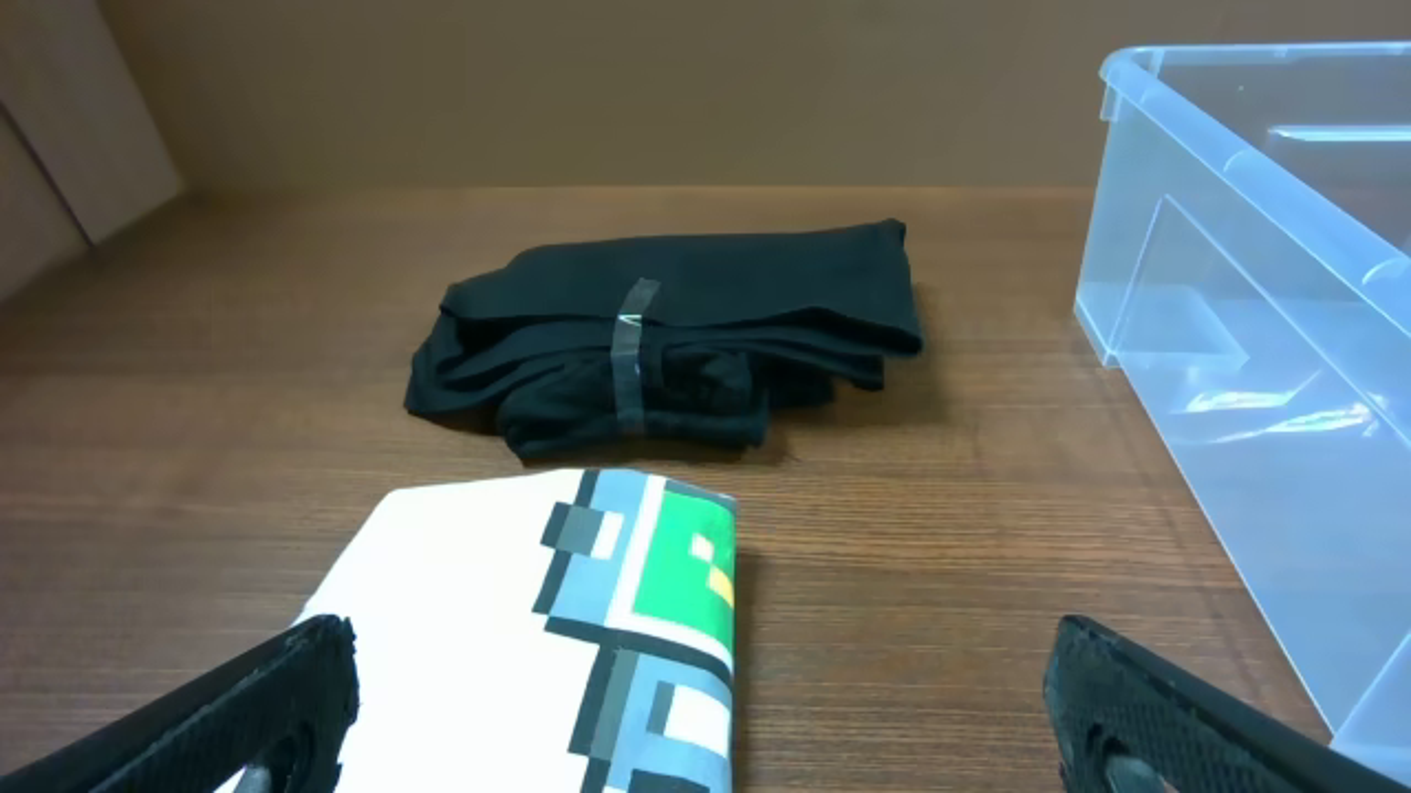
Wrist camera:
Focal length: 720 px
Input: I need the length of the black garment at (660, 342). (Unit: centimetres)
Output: 25.7 centimetres.
